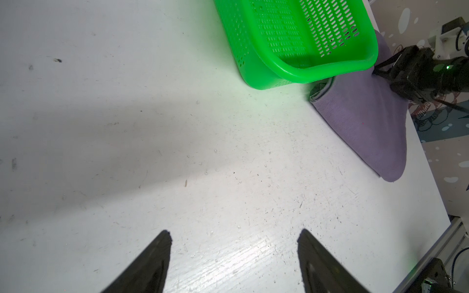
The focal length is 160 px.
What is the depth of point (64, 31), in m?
0.19
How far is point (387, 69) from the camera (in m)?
0.39
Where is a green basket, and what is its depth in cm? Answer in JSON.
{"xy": [316, 73], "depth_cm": 20.2}
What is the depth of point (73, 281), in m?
0.15
